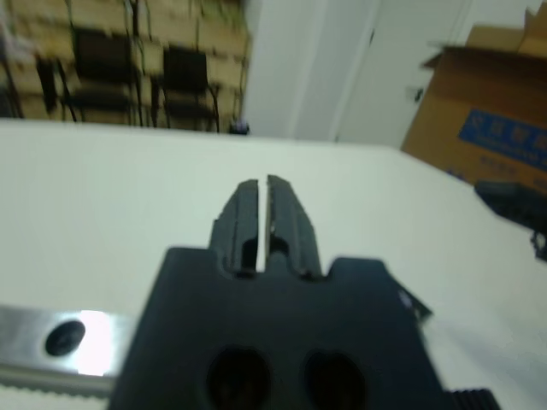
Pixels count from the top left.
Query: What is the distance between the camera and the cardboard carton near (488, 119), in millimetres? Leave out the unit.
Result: 1690
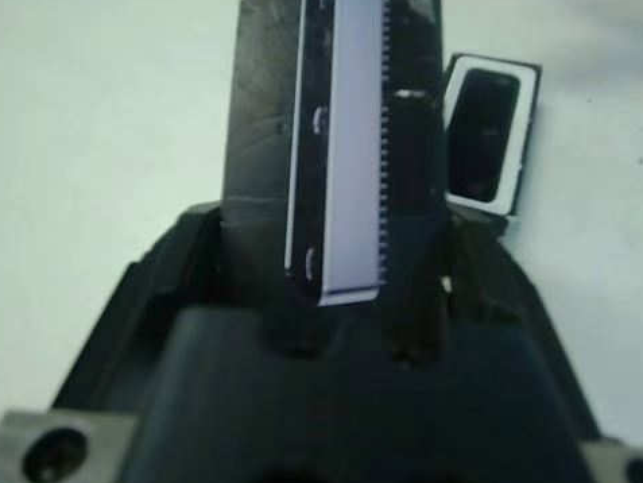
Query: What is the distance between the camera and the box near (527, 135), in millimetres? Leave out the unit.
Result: 206
